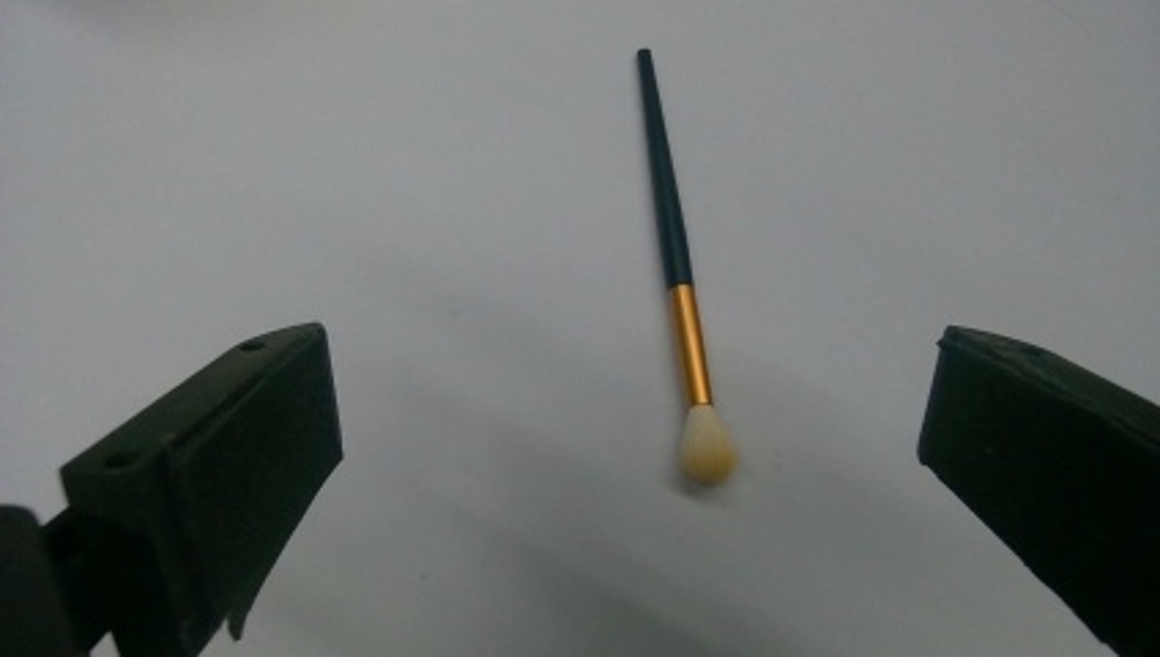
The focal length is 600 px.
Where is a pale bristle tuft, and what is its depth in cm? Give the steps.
Pixel: (707, 444)
Edges: (709, 406), (709, 483)
Apparent size = 483 − 406 = 77 px
Physical size ≈ 1.9 cm
Depth = focal length × physical size ÷ apparent size = 600 × 1.9 ÷ 77 = 14.8 cm
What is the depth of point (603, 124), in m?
0.20
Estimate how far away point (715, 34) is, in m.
0.23
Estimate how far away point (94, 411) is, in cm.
14.3
